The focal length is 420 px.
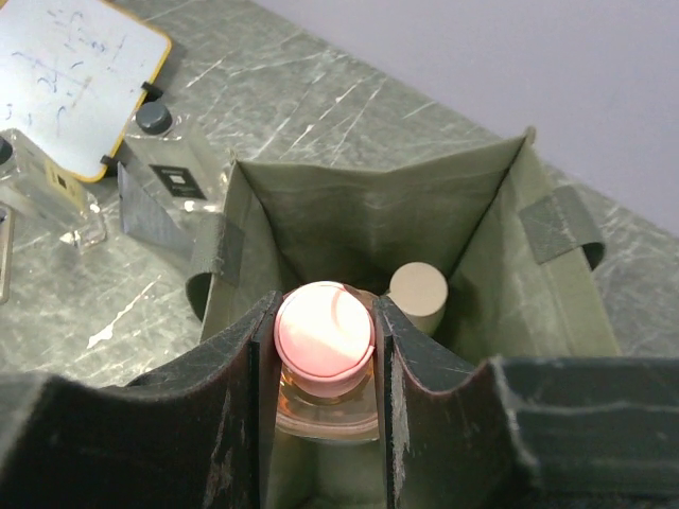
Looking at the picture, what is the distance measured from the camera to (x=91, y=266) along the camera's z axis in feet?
1.87

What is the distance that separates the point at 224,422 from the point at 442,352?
0.05m

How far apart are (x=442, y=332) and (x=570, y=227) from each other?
0.901ft

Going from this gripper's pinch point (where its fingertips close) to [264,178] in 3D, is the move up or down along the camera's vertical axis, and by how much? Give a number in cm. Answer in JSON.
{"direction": "up", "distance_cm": 6.6}

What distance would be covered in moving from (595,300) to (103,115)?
2.217 ft

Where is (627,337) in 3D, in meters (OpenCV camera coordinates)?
(0.346, 0.107, 0.510)

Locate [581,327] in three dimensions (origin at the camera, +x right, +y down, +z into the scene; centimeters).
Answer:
(13.4, 4.3, 23.7)

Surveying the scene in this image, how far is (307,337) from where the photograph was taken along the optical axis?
12.4cm

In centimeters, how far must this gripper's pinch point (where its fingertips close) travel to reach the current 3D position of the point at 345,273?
32.1

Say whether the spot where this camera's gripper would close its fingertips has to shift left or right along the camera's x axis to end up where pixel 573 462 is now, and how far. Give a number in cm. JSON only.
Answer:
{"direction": "right", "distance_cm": 1.9}

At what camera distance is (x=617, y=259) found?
21.74 inches

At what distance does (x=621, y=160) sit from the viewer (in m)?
0.53

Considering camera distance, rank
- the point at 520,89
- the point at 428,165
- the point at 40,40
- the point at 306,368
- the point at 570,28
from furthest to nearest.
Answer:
the point at 40,40 → the point at 520,89 → the point at 570,28 → the point at 428,165 → the point at 306,368

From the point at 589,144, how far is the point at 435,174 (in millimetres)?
386

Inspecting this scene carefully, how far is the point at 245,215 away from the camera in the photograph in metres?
0.28

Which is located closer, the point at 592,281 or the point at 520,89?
the point at 592,281

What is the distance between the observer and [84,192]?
57.1cm

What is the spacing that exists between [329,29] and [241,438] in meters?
0.75

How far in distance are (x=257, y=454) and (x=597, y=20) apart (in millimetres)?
523

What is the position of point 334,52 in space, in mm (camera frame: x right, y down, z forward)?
(-22, -345, 719)

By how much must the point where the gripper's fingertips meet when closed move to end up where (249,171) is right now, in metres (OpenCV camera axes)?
(-0.062, -0.070, 0.128)

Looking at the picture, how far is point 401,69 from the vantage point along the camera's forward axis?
2.200 feet

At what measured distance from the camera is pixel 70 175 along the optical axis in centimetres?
54.8

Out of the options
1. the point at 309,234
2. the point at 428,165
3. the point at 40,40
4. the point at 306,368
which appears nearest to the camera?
the point at 306,368

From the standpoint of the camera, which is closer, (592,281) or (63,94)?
(592,281)

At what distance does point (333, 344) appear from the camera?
0.12 meters

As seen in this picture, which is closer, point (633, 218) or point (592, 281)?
point (592, 281)
